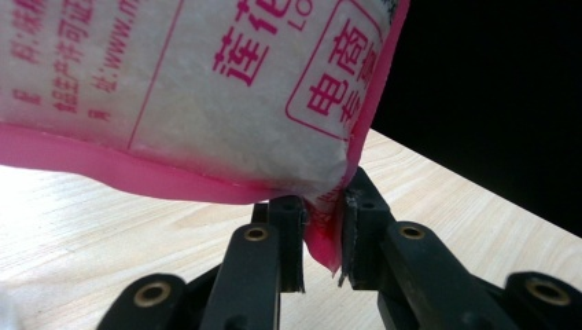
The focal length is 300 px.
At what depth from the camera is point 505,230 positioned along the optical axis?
0.25 meters

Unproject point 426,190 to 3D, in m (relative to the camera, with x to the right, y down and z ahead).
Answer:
(0.127, 0.024, 0.278)

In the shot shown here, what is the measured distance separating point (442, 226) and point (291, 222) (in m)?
0.20

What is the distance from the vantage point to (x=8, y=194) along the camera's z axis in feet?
0.59

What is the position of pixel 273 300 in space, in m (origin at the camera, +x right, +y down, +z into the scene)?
(-0.003, 0.024, 0.052)

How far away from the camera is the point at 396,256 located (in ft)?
0.22

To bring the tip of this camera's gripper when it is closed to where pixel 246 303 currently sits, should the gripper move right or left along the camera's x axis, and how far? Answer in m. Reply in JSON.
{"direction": "left", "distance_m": 0.017}

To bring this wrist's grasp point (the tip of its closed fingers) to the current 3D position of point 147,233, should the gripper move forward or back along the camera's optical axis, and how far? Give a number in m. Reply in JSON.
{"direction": "forward", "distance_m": 0.063}

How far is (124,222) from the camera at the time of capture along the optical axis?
0.592 feet

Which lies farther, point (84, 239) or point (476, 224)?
point (476, 224)

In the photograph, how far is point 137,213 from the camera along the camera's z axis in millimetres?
188

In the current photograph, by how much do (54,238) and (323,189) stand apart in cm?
16.2

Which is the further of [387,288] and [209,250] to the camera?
[209,250]

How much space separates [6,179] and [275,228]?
216mm

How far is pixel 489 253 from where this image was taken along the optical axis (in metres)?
0.22

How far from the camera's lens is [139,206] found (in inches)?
7.59

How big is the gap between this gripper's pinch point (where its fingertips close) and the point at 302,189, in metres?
0.03

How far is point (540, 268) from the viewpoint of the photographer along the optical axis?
21.7cm

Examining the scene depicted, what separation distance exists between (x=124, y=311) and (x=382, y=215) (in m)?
0.06

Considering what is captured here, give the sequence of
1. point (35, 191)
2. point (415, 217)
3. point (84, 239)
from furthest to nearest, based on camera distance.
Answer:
point (415, 217) > point (35, 191) > point (84, 239)

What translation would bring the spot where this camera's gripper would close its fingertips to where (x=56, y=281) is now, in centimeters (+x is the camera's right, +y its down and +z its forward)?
(-12.3, 4.8, 2.9)

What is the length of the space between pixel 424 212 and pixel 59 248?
0.828ft

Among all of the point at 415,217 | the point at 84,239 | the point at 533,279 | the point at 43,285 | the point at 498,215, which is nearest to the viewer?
the point at 533,279

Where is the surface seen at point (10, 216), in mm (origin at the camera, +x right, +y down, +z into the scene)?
(-160, 29, 168)

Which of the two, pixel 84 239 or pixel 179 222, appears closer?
pixel 84 239

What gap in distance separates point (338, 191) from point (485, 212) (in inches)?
9.60

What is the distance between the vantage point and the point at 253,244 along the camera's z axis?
0.07m
